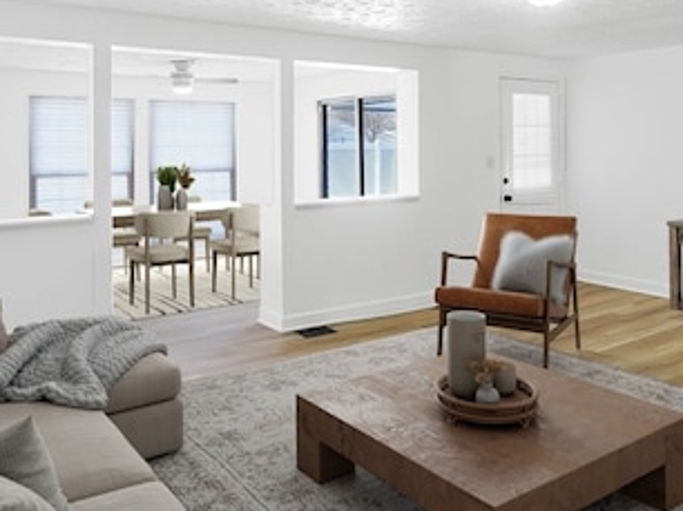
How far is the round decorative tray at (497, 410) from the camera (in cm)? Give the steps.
Edges: (437, 400), (539, 405)
Actual size ≈ 38.5 cm
Size in pixels = √((539 - 437)² + (405 - 400)²) = 102 px
Focal length ≈ 660 px
Distance from the camera = focal length · actual size / size in pixels = 660 · 38.5 / 102 = 249.1 cm
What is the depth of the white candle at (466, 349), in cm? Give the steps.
Edges: (466, 310), (466, 398)
Actual size ≈ 35.3 cm
Size in pixels = 398 - 310 = 88 px
Distance from the camera = focal length · actual size / size in pixels = 660 · 35.3 / 88 = 264.7 cm
